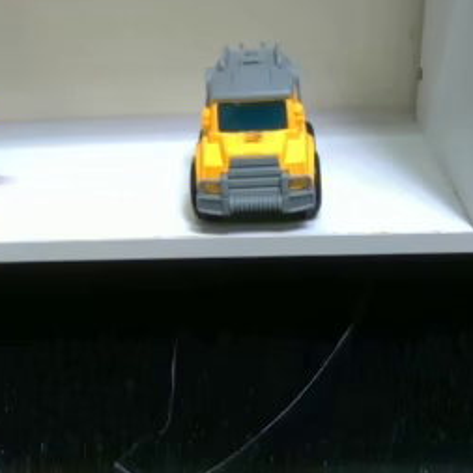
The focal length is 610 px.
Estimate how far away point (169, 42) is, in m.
0.425
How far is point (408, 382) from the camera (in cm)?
33.9
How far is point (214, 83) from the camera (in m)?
0.287
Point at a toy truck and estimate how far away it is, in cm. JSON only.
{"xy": [255, 172], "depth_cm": 27.6}
